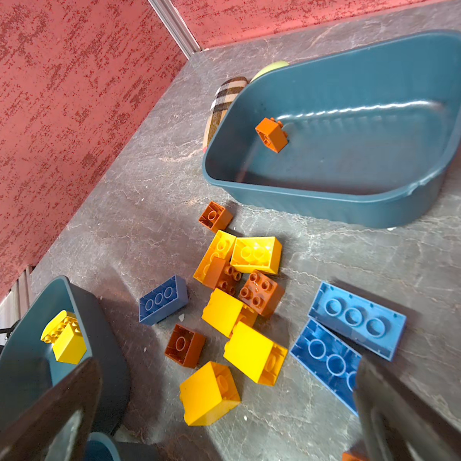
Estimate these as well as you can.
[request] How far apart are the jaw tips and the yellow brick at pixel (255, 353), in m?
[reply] That's about 0.132 meters.
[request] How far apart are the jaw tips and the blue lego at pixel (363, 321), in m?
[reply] That's about 0.154 meters.
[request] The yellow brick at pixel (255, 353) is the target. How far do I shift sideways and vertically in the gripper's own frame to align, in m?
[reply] Move 0.028 meters to the right and 0.097 meters down.
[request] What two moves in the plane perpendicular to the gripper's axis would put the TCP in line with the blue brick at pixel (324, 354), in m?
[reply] To line the gripper up with the blue brick at pixel (324, 354) in its own frame, it should move 0.077 meters to the right and 0.080 meters down.
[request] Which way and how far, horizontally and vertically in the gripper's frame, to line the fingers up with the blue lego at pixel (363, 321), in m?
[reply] The alignment correction needed for the blue lego at pixel (363, 321) in the gripper's own frame is 0.111 meters to the right and 0.066 meters down.
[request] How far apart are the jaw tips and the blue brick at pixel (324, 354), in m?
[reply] That's about 0.131 meters.
